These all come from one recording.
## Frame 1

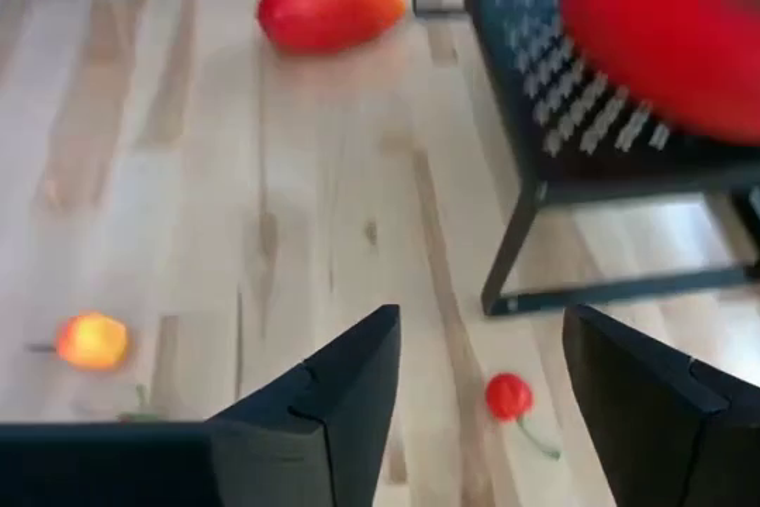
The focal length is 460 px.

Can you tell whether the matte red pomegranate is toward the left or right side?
right
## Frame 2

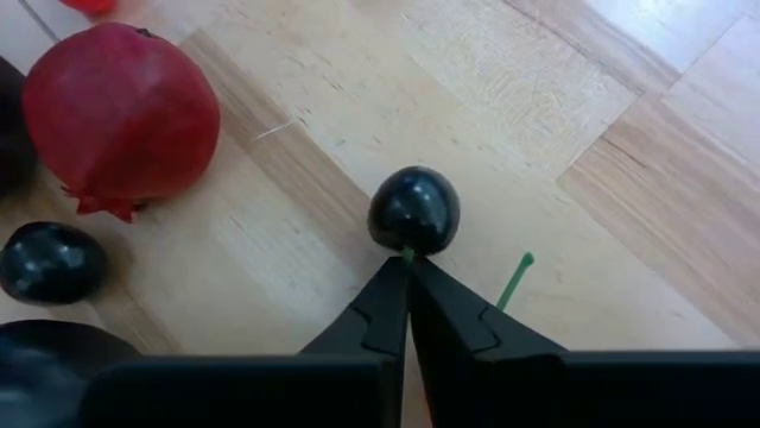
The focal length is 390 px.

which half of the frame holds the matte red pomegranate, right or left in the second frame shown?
left
